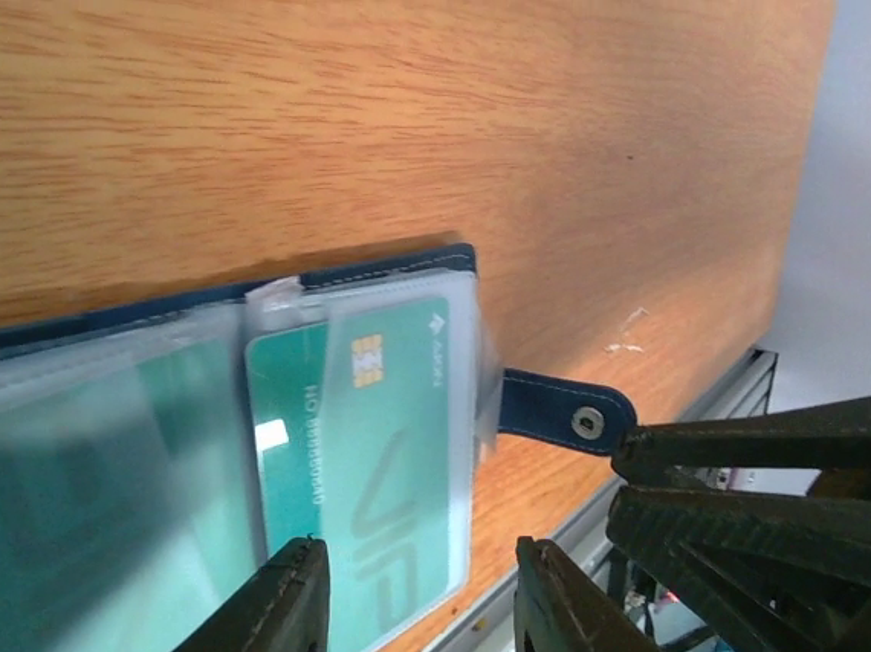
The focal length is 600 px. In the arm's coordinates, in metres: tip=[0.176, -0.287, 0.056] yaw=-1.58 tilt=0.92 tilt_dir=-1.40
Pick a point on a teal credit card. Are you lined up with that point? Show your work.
Teal credit card: pixel (347, 394)
Spot straight below the gripper: (270, 493)
Error right in the image ~ 0.021 m
Error up in the image ~ 0.015 m
Image right, in the arm's axes = (cos(yaw), sin(yaw)) = (cos(-1.58), sin(-1.58)) = (-0.009, -1.000)
Image up, in the arm's axes = (-sin(yaw), cos(yaw)) = (1.000, -0.009)
Move = error right * image right + error up * image up = 0.021 * (-0.009, -1.000) + 0.015 * (1.000, -0.009) = (0.015, -0.021) m
New position = tip + move = (0.176, -0.287) + (0.015, -0.021) = (0.191, -0.308) m
Distance to move = sqrt(0.015**2 + (-0.021)**2) = 0.026 m
Lined up (within 0.02 m)? 0.026 >= 0.02, so no
